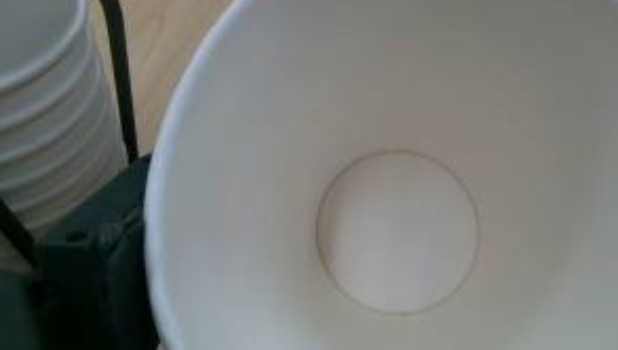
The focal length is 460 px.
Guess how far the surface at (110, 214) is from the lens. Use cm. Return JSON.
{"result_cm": 6.9}
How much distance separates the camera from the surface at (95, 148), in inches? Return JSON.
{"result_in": 7.6}
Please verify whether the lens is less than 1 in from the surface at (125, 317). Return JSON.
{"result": false}
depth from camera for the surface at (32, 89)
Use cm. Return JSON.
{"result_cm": 14.9}
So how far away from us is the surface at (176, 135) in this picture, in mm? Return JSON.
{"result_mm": 74}
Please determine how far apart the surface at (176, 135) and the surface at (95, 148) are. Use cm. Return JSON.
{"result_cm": 13.5}
